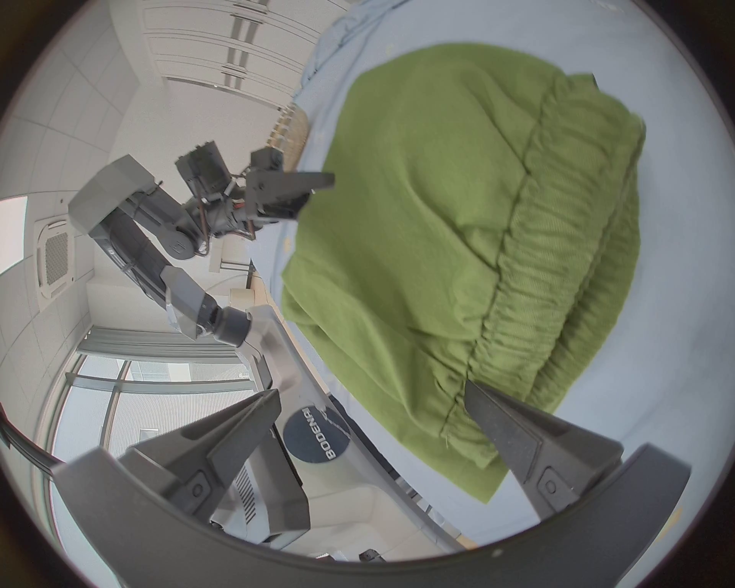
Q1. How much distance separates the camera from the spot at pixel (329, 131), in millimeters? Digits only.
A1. 312

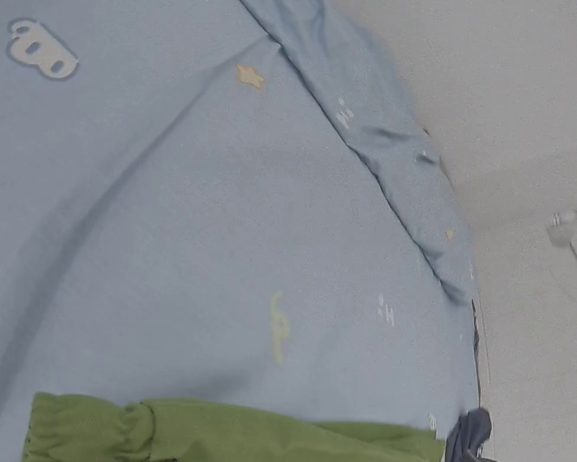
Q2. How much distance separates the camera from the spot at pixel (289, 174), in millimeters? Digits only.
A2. 291

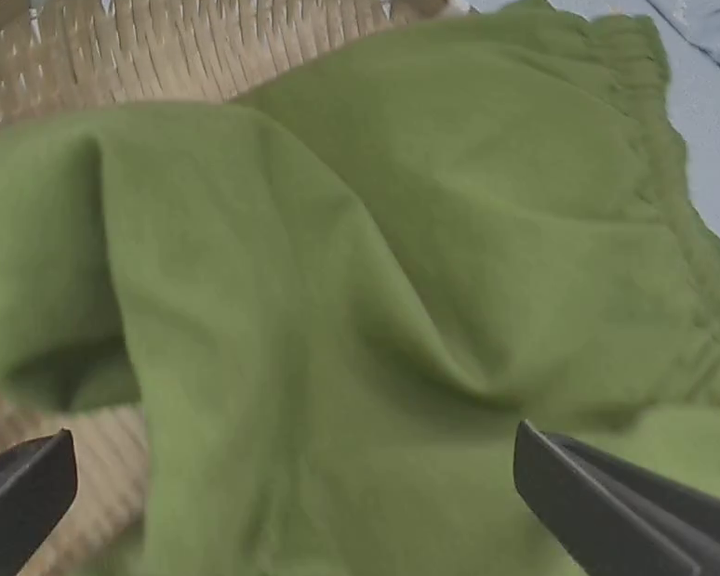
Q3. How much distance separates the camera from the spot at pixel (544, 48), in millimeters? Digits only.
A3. 141

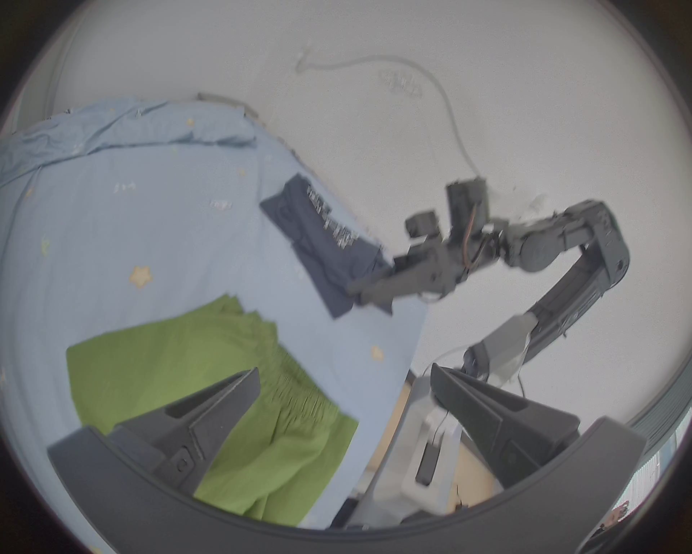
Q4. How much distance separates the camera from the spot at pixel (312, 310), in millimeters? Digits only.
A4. 350

